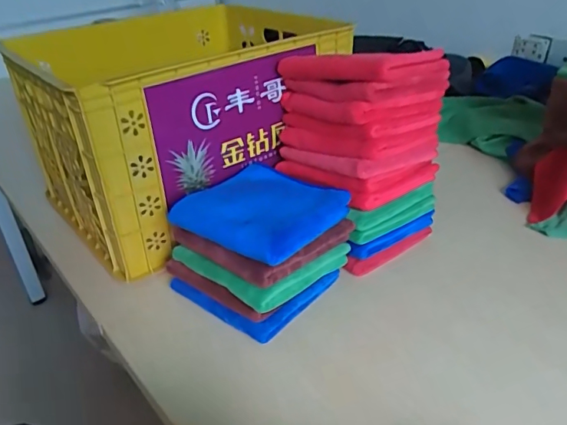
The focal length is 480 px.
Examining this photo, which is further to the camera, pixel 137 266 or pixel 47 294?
pixel 47 294

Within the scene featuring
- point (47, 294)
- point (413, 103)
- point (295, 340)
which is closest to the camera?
point (295, 340)

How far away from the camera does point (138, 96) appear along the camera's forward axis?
0.607m

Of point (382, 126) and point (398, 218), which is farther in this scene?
point (398, 218)

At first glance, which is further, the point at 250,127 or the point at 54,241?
the point at 54,241

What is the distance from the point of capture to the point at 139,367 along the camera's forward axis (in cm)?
59.9

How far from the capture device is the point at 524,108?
1165mm

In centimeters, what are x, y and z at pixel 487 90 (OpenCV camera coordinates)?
(58.5, -35.1, 139.6)

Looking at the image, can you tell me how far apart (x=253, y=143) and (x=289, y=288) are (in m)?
0.261

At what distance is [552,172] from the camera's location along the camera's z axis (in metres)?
0.820

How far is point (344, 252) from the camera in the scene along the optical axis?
2.082 feet

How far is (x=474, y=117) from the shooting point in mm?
1200

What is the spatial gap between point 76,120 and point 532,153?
0.785 meters

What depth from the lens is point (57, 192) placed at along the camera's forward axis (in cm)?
93.3

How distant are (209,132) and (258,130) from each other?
0.080m

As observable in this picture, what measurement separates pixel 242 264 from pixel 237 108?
0.266 meters

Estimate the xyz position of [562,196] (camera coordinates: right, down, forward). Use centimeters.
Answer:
(44.1, -2.5, 77.6)

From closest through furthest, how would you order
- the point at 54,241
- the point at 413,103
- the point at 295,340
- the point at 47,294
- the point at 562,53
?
the point at 295,340
the point at 413,103
the point at 54,241
the point at 562,53
the point at 47,294

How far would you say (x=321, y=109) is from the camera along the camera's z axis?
0.700 meters

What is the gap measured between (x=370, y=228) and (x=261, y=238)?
184 mm

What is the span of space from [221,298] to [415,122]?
1.188ft

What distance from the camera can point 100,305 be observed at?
665 mm

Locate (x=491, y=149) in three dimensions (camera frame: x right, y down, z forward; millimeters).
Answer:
(442, -133, 1037)
